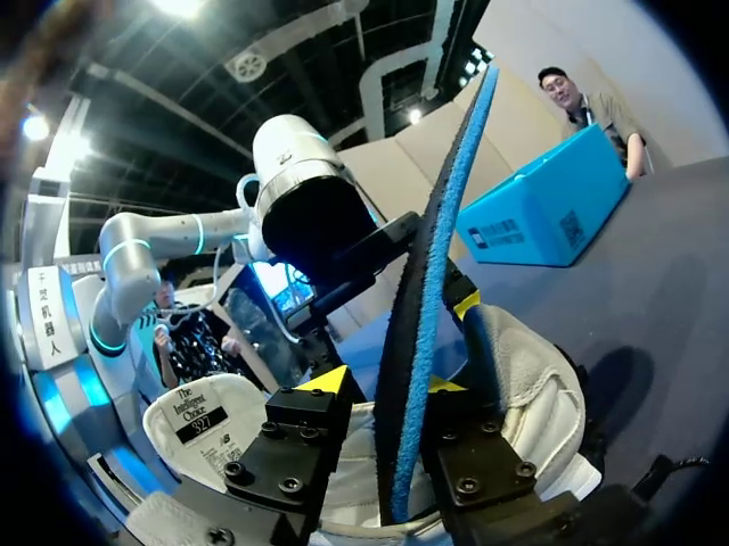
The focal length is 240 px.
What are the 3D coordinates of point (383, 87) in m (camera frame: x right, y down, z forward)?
(0.049, -3.964, 3.753)

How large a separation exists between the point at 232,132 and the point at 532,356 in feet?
15.218

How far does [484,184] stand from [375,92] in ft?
11.754

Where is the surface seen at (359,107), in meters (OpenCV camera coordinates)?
(-0.457, -3.660, 4.121)

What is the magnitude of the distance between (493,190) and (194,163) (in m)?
4.564

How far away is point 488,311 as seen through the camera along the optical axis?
93 millimetres

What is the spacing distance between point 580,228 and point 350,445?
382 millimetres

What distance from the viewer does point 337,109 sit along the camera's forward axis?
390.9 cm

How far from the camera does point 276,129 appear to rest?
23.3 cm

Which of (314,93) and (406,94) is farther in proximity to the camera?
(406,94)

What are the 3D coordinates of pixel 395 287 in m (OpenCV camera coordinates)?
(0.121, 0.061, 1.950)

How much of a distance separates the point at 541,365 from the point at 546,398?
0.013 metres

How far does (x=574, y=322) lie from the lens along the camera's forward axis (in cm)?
17.9

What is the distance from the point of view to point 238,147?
332.4cm

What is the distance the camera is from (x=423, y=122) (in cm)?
205.9

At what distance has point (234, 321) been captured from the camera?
2.276 metres

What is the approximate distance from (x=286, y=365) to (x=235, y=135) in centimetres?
383.2

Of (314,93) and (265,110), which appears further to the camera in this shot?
(314,93)

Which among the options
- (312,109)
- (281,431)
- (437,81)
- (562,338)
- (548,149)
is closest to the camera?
(281,431)

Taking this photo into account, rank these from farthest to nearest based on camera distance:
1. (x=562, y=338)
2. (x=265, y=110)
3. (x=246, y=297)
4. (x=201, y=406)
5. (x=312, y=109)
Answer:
(x=312, y=109)
(x=265, y=110)
(x=246, y=297)
(x=562, y=338)
(x=201, y=406)

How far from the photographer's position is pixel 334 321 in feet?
7.385

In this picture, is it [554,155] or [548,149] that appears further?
[548,149]

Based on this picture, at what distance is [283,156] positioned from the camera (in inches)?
7.92
